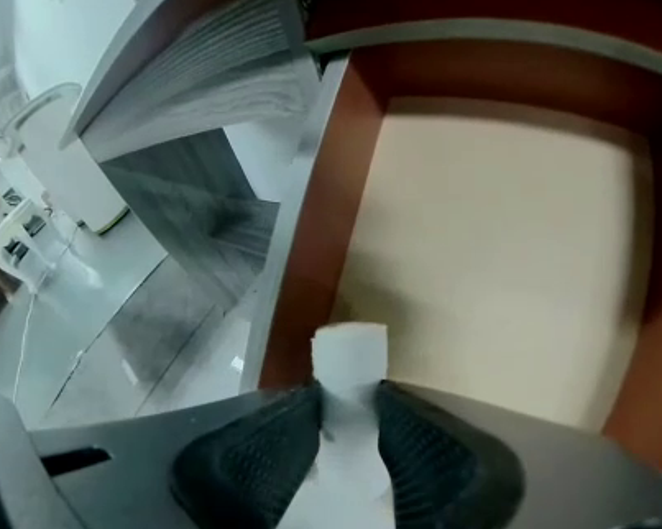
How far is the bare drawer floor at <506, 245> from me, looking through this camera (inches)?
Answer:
Roughly 4.3 in from the viewpoint.
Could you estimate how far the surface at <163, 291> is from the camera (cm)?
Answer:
66.7 cm from the camera.
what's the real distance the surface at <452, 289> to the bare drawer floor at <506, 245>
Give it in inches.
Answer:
Looks like 1.4 in.
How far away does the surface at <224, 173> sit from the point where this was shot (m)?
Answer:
The surface at <224, 173> sits about 0.682 m away.
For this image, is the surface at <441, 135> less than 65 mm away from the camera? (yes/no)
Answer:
No
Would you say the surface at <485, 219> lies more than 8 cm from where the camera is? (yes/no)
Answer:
Yes
